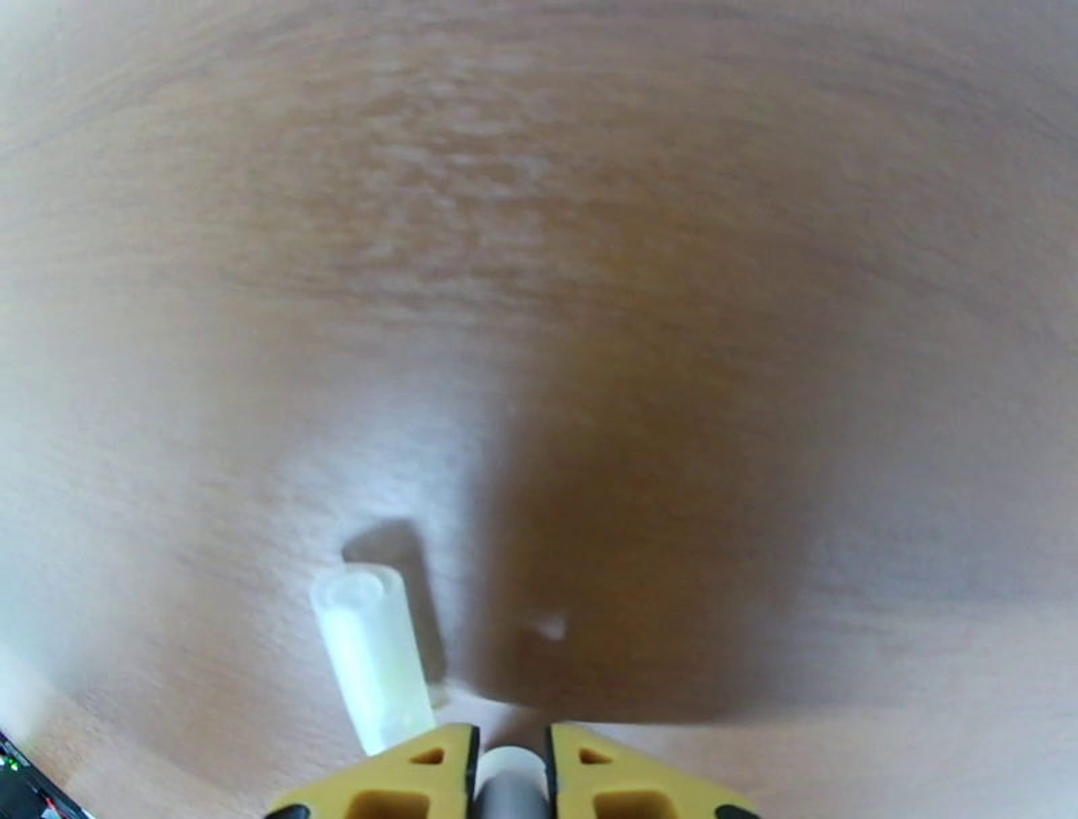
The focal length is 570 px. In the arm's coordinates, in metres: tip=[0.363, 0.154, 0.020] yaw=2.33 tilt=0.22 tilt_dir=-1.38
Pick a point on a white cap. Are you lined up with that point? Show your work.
White cap: at (361, 604)
Where the gripper would land: (540, 731)
Error right in the image ~ -0.027 m
Error up in the image ~ 0.025 m
Image right, in the arm's axes = (cos(yaw), sin(yaw)) = (cos(2.33), sin(2.33)) = (-0.688, 0.725)
Image up, in the arm's axes = (-sin(yaw), cos(yaw)) = (-0.725, -0.688)
Move = error right * image right + error up * image up = -0.027 * (-0.688, 0.725) + 0.025 * (-0.725, -0.688) = (0.000, -0.037) m
Goal = tip + move = (0.363, 0.154) + (0.000, -0.037) = (0.363, 0.117) m
Distance to move = sqrt(0.000**2 + (-0.037)**2) = 0.037 m
Lined up (within 0.02 m)? 0.037 >= 0.02, so no
